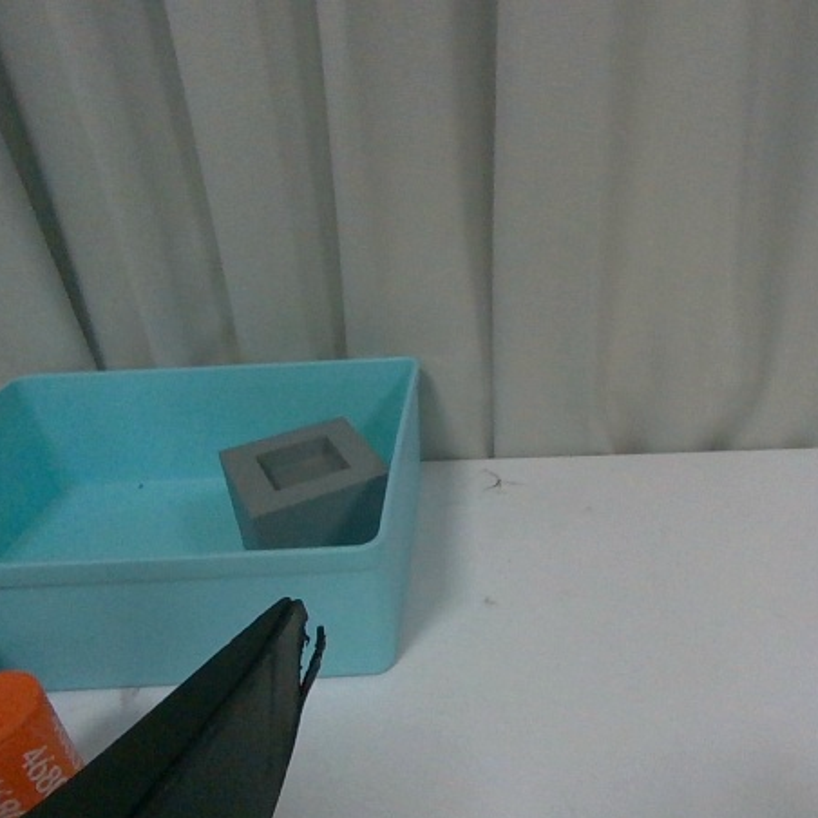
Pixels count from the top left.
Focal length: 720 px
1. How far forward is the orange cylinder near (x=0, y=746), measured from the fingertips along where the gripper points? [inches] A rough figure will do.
~5 in
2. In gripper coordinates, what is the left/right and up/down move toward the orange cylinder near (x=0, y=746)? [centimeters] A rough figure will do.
22 cm to the left, 19 cm down
